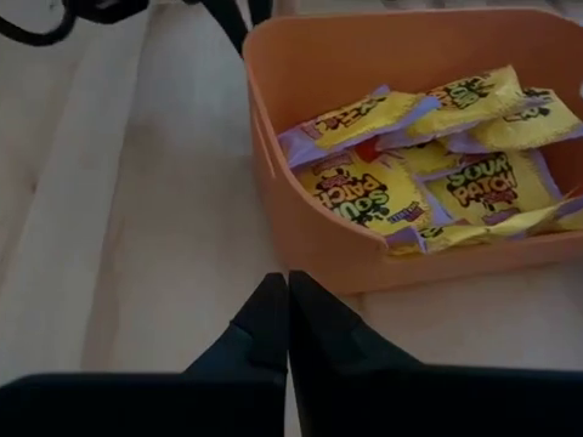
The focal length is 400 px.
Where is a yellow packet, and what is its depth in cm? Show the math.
Position in the image: (545, 125)
Edges: (441, 140), (568, 109)
Size in pixels = sqrt((568 - 441)^2 + (140 - 109)^2) = 131 px
True size ≈ 7.0 cm
Depth = focal length * true size / size in pixels = 400 * 7.0 / 131 = 21.4 cm
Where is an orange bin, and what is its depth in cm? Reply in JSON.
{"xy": [322, 60], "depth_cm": 23.0}
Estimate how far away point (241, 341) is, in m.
0.067
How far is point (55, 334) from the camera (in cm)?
18.6
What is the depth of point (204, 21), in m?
0.363
